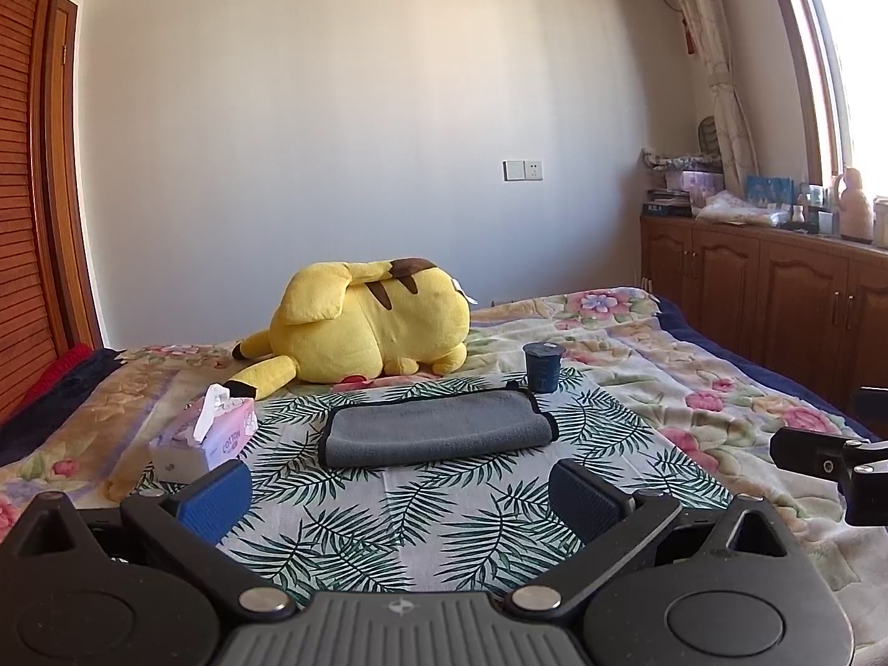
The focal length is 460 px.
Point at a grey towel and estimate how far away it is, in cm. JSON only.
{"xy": [473, 424], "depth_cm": 59.4}
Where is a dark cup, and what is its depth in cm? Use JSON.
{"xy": [542, 354], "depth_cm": 68.2}
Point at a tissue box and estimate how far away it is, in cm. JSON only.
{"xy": [180, 460], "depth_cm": 49.7}
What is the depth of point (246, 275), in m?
1.808
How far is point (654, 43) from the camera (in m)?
1.590
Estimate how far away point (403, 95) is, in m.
1.634
